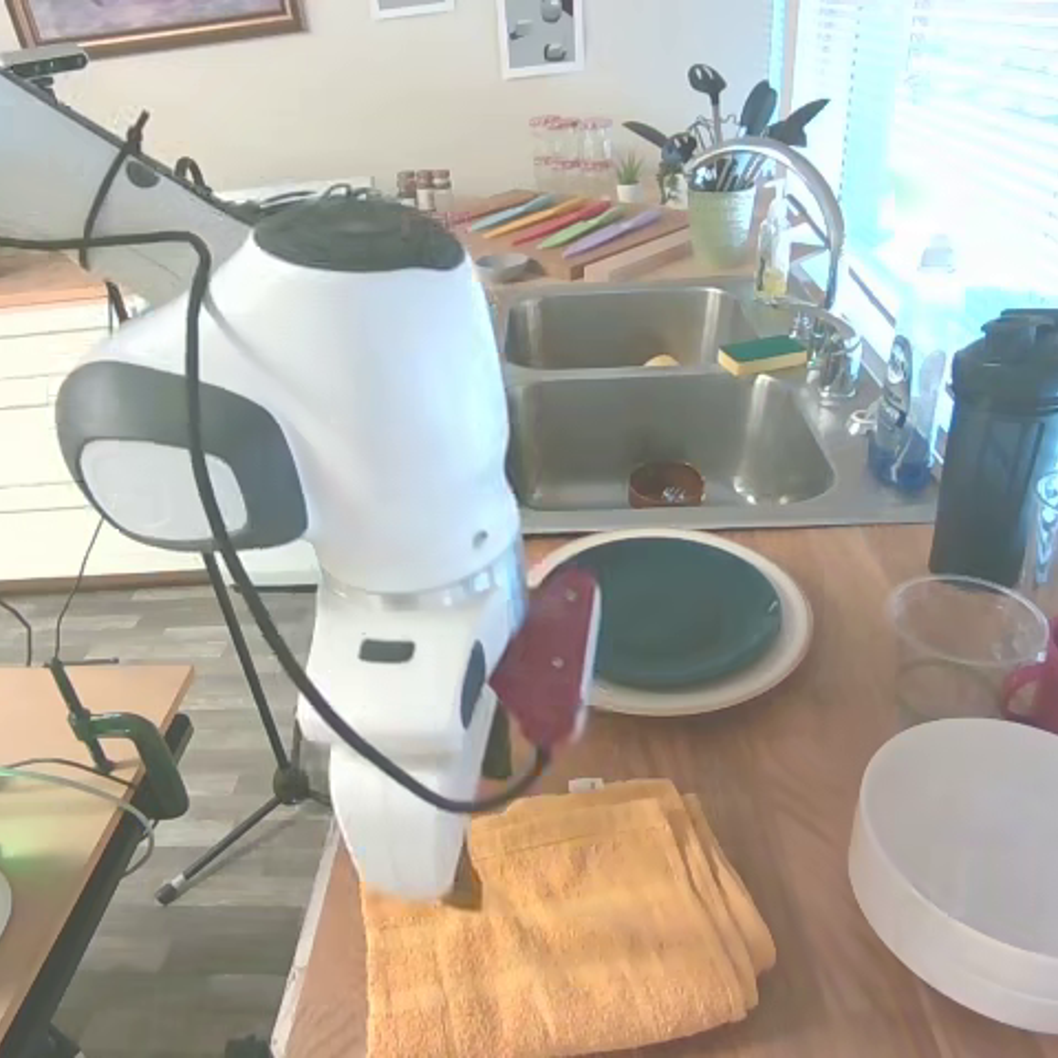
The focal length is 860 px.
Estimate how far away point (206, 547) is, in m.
0.336
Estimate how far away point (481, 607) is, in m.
0.344
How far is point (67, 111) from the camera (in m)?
0.394
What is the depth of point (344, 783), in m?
0.338
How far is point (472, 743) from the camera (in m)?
0.406
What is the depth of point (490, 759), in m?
0.519
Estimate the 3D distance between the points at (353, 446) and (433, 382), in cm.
3.6
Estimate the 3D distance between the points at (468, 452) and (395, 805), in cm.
13.9
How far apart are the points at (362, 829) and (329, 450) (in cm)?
15.3
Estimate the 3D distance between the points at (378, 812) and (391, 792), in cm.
1.2
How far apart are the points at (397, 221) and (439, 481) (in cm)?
9.2
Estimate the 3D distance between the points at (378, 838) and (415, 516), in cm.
13.1
